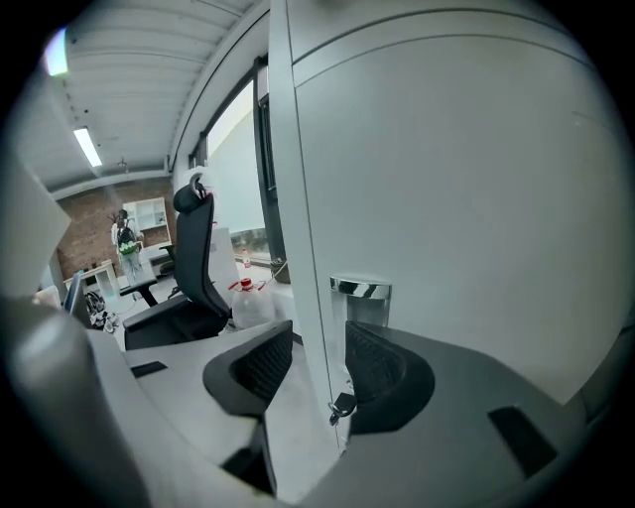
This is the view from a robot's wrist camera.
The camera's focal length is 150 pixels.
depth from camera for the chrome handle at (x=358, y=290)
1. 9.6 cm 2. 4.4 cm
1. 9.6 cm
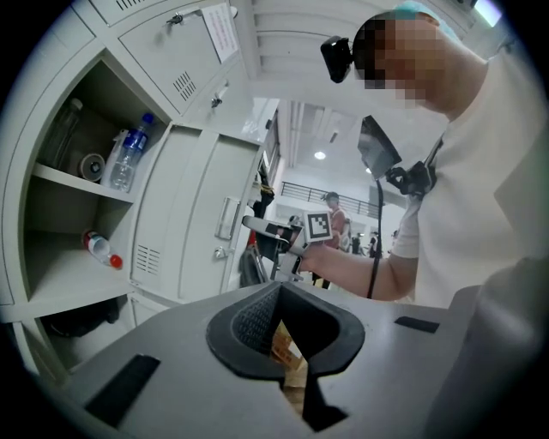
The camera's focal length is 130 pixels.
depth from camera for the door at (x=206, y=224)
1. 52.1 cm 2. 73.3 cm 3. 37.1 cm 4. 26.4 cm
4. 26.4 cm
